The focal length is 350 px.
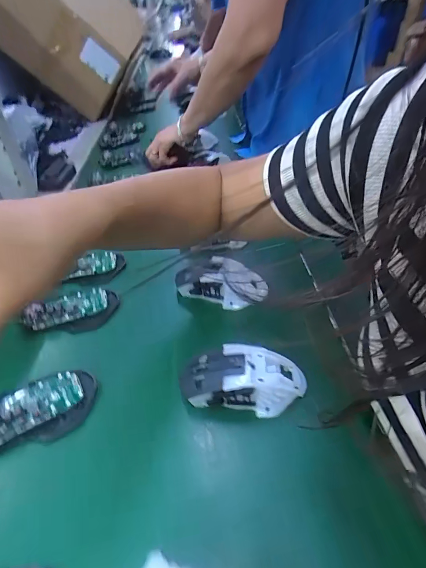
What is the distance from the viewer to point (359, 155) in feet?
0.79

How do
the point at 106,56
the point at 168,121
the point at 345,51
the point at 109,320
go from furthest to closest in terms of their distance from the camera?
the point at 168,121 → the point at 106,56 → the point at 345,51 → the point at 109,320

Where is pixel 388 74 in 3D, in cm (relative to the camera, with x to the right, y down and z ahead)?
(11.4, -13.5, 24.2)

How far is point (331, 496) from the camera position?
0.924 feet

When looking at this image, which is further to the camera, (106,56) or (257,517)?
(106,56)

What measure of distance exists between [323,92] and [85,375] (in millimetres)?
608

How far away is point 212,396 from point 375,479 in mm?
157

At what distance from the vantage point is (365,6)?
56.0 centimetres

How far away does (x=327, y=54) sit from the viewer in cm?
58.3

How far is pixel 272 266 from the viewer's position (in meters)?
0.49

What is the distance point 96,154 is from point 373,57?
2.050 feet

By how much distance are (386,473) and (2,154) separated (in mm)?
640

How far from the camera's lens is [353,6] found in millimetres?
542

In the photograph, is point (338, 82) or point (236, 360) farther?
point (338, 82)

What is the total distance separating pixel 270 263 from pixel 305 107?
35.4cm

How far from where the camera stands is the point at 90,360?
40.3 cm

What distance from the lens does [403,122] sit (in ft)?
0.72

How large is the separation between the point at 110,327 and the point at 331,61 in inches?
21.30

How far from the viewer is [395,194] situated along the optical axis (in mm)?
230

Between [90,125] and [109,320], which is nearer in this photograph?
[109,320]

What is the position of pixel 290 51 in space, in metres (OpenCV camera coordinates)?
(0.119, -0.348, 0.569)

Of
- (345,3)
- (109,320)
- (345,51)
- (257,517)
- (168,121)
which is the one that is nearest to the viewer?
(257,517)

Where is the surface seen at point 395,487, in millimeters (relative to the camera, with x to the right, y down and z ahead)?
(154, 173, 274)
